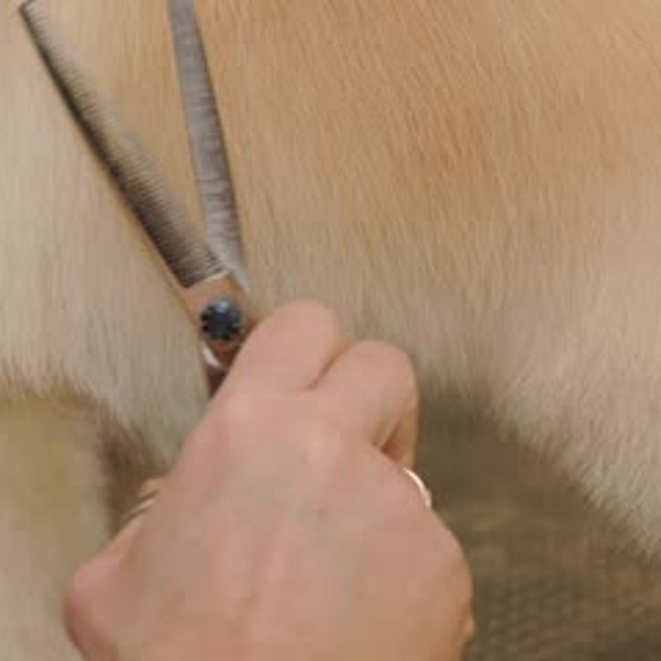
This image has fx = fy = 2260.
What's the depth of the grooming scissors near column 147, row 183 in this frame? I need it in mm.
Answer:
464 mm.
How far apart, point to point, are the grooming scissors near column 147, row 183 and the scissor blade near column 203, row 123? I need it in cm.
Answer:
1.8 cm.
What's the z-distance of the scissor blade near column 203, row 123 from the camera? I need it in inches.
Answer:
18.1 in.
